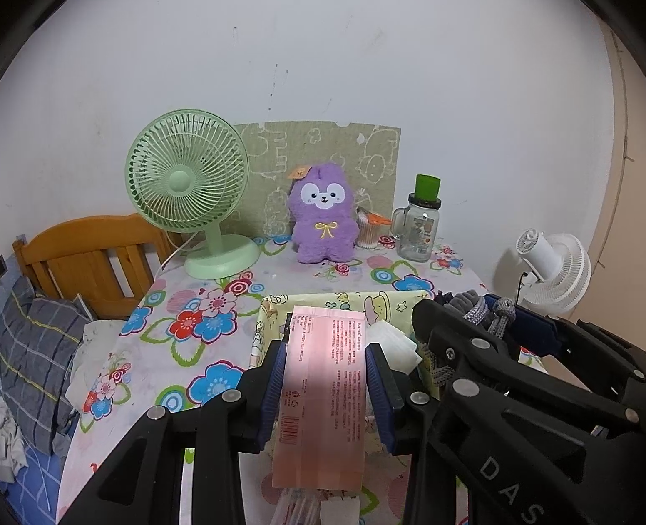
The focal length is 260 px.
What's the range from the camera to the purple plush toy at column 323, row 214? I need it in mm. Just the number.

504

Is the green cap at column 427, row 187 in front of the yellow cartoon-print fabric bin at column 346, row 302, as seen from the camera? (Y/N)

N

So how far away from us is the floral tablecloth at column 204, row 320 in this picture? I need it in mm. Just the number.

374

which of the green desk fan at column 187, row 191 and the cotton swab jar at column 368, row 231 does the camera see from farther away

cotton swab jar

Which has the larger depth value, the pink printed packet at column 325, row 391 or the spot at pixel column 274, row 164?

spot at pixel column 274, row 164

